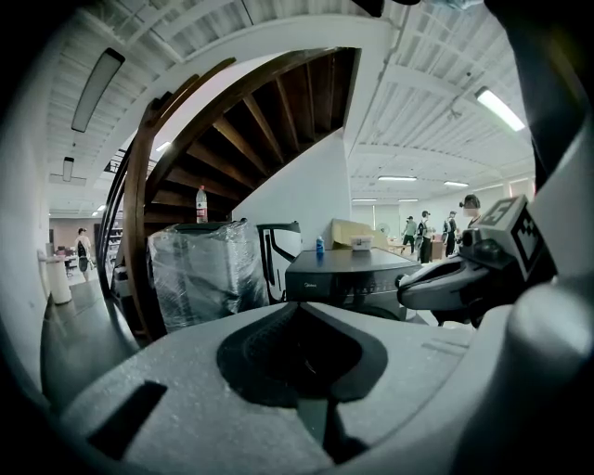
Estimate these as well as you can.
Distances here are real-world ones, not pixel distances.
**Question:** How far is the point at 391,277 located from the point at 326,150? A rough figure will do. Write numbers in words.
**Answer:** one hundred ninety-three centimetres

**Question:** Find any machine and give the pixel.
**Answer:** 347,274

